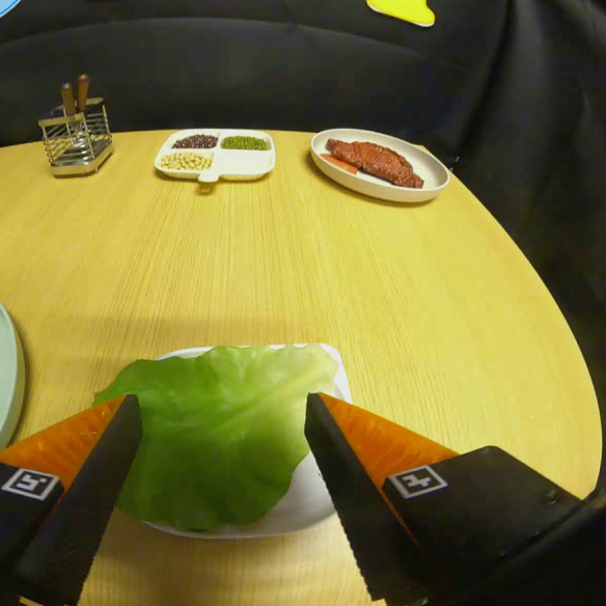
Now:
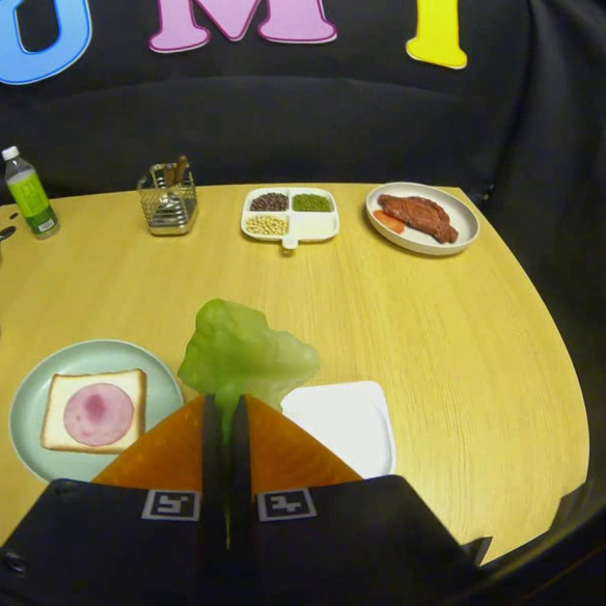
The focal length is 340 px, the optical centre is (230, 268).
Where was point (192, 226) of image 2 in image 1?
[100, 166]
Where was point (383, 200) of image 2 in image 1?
[332, 144]
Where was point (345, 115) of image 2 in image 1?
[292, 61]
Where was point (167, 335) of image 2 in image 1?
[38, 281]
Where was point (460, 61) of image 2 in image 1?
[427, 19]
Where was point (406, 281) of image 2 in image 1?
[358, 227]
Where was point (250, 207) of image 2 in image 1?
[171, 145]
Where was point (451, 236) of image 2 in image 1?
[416, 183]
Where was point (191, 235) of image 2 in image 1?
[97, 175]
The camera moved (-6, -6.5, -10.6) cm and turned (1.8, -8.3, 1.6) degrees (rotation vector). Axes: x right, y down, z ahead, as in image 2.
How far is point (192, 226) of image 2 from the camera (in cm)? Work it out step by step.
Same point in image 1: (100, 166)
Lens distortion: too large to triangulate
Depth ≈ 59.7 cm
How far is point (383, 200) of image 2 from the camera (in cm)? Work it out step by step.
Same point in image 1: (332, 144)
Lens distortion: too large to triangulate
Depth ≈ 53.6 cm
